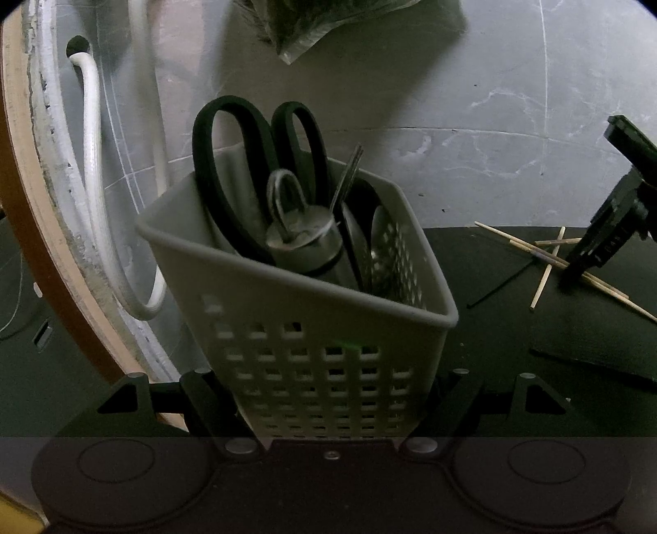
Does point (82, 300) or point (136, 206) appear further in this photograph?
point (136, 206)

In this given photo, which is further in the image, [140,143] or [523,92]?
[140,143]

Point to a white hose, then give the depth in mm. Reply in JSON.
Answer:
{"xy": [98, 229], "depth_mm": 210}

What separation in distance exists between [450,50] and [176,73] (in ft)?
1.140

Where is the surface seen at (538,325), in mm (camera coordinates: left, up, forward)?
(-202, -43, 249)

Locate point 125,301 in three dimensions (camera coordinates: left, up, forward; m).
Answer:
(0.203, -0.020, 0.255)

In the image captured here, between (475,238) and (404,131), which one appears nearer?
(404,131)

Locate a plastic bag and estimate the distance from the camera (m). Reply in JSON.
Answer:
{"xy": [311, 24], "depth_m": 0.188}

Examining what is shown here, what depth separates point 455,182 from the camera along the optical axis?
0.381 m

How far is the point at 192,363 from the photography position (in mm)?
571

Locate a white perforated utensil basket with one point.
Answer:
(311, 328)

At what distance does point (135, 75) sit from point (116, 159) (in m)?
0.130

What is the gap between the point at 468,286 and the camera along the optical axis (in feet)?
1.010

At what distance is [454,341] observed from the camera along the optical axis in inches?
9.78

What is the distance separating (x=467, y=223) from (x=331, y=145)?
22.2 centimetres

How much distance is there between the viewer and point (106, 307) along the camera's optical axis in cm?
36.2

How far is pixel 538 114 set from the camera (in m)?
0.308

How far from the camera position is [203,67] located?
29.6 cm

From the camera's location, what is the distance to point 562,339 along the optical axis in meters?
0.228

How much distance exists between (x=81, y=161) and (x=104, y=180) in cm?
5.3
